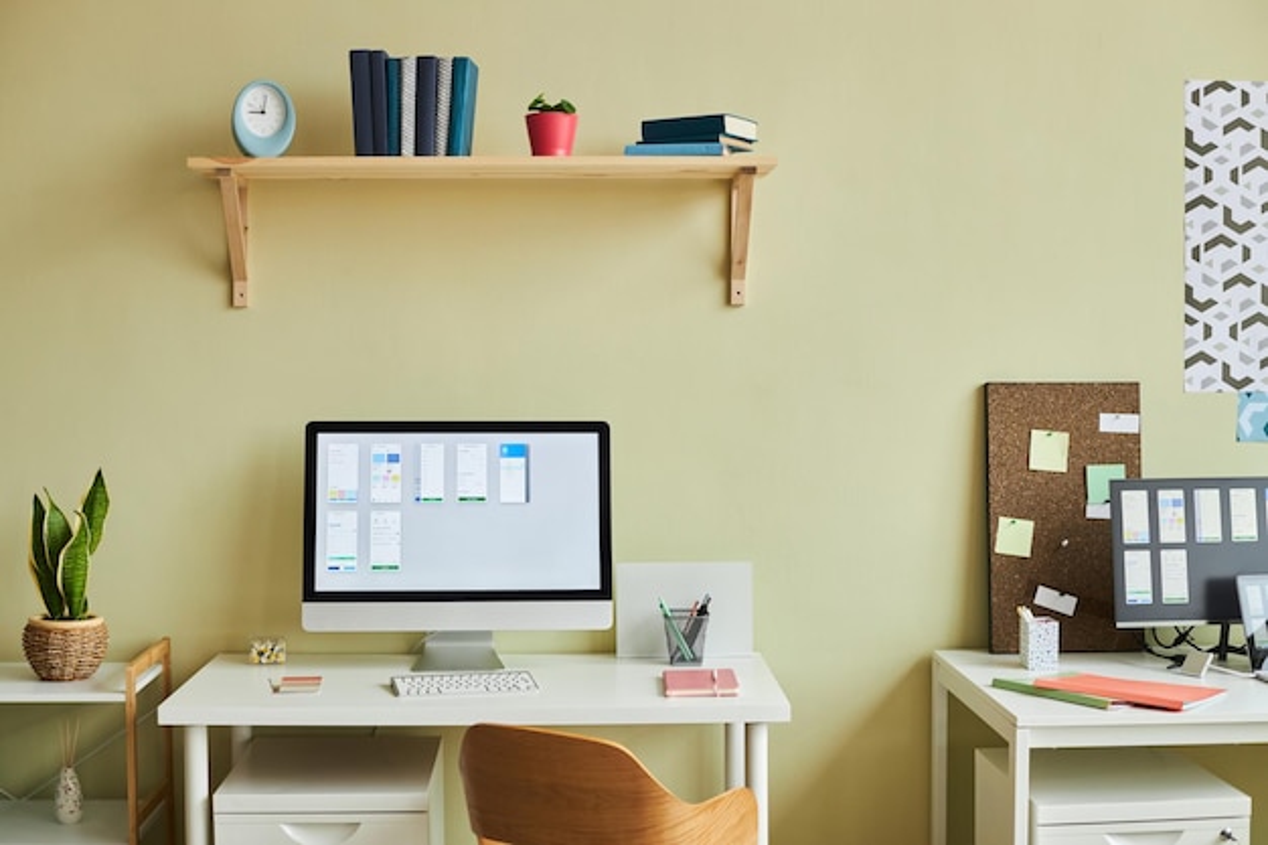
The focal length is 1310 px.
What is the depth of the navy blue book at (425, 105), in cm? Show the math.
Edge pixels: (427, 55), (425, 155)
Actual size ≈ 20.7 cm
Size in the image = sqrt((427 - 425)^2 + (155 - 55)^2) = 100 px
Depth = focal length * actual size / size in the image = 1310 * 20.7 / 100 = 271.2 cm
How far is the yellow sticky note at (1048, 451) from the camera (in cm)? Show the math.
Edge pixels: (1048, 429), (1048, 472)
Actual size ≈ 9.7 cm
Size in the image = 472 - 429 = 43 px
Depth = focal length * actual size / size in the image = 1310 * 9.7 / 43 = 295.5 cm
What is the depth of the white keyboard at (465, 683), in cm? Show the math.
Edge pixels: (389, 687), (536, 680)
Actual size ≈ 29.1 cm
Size in the image = sqrt((536 - 389)^2 + (687 - 680)^2) = 147 px
Depth = focal length * actual size / size in the image = 1310 * 29.1 / 147 = 259.3 cm
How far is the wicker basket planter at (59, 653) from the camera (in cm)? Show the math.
Edge pixels: (22, 648), (108, 648)
Actual size ≈ 17.7 cm
Size in the image = 108 - 22 = 86 px
Depth = focal length * actual size / size in the image = 1310 * 17.7 / 86 = 269.6 cm
